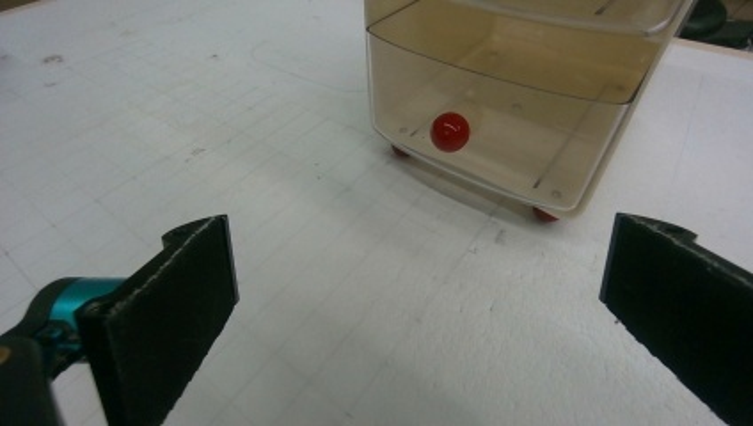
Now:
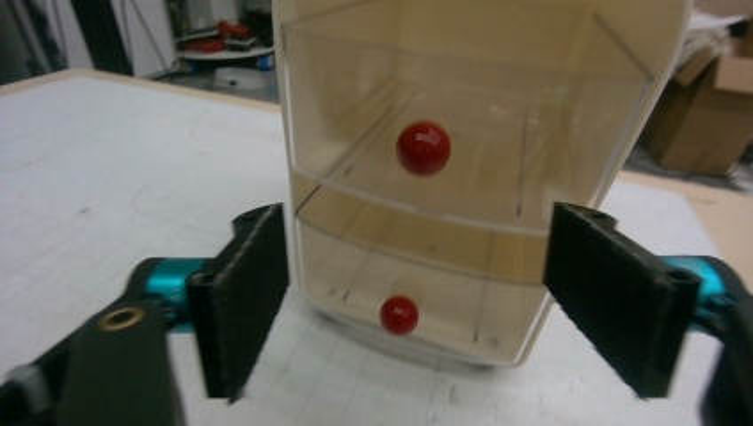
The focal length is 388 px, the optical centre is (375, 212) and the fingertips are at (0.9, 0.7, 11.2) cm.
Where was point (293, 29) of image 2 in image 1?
out of view
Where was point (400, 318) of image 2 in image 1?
[449, 132]
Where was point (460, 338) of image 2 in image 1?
[519, 182]
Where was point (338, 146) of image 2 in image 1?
out of view
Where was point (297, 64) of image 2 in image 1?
out of view
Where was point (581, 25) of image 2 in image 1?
out of view
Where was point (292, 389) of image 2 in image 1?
[350, 203]
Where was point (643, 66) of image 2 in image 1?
out of view
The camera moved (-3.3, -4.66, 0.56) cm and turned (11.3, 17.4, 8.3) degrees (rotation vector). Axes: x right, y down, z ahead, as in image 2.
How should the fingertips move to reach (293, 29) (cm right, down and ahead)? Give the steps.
Match in image 1: out of view, so can't triangulate
Depth ~ 14.5 cm
Right of the camera = (x - centre x) * depth / focal length = (293 - 375) * 14.5 / 388 = -3.1 cm
Down from the camera = (y - centre y) * depth / focal length = (29 - 212) * 14.5 / 388 = -6.8 cm
Offset = (right, down, depth) - fingertips = (-3.1, -6.8, 14.5) - (0.9, 0.7, 11.2) = (-4.0, -7.5, 3.3) cm
If I closed now, would that point be between the fingertips? no
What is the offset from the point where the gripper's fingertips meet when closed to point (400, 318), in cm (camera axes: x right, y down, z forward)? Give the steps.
Match in image 1: (449, 132)
Lens distortion: small
Corrected for the turn = (449, 132) rotated by (-11.3, -17.4, -8.3) degrees = (323, 209)
Shift in y = 209 - 318 = -109 px
Pixels from centre = 209 - 212 = -3 px
Depth = (focal length * move down - pixels from centre * move ahead) / shift = (388 * (-4.66) - (-3) * 0.56) / (-109) = (-1808.08 - (-1.68)) / (-109) = -1806.4 / (-109) = 16.6 cm
Right of the camera = (x - centre x) * depth / focal length = (400 - 375) * 16.6 / 388 = 1.1 cm
Down from the camera = (y - centre y) * depth / focal length = (318 - 212) * 16.6 / 388 = 4.5 cm
Offset = (right, down, depth) - fingertips = (1.1, 4.5, 16.6) - (0.9, 0.7, 11.2) = (0.2, 3.8, 5.4) cm
If I closed now, would that point be between the fingertips? no
